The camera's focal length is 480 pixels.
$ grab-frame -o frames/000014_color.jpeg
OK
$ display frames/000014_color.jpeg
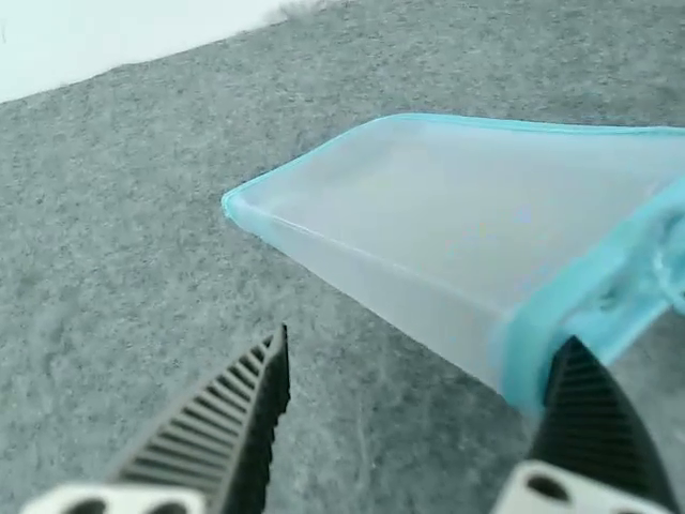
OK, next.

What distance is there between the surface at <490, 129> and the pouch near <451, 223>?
9.6 cm.
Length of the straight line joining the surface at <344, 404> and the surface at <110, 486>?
15.2 cm.
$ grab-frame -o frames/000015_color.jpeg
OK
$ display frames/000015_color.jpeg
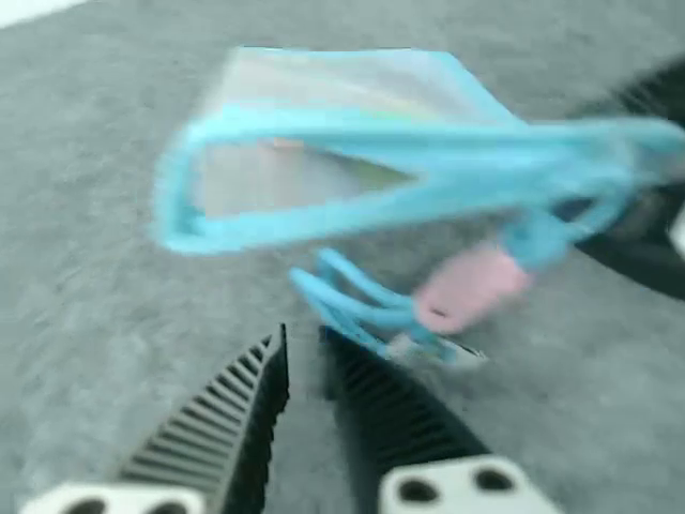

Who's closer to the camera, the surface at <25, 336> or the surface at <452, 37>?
The surface at <25, 336>.
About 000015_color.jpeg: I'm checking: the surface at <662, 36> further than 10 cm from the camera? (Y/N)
Y.
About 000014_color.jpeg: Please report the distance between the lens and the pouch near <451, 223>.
22.4 cm.
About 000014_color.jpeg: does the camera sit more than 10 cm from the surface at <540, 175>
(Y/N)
Y.
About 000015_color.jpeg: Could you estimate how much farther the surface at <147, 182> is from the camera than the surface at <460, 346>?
5.9 cm.
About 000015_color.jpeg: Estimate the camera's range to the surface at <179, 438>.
8.7 cm.
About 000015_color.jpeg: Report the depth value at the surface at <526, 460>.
17.0 cm.
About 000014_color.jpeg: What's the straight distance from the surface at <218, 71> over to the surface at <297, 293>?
21.4 cm.
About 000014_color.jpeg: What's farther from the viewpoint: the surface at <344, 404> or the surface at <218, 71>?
The surface at <218, 71>.
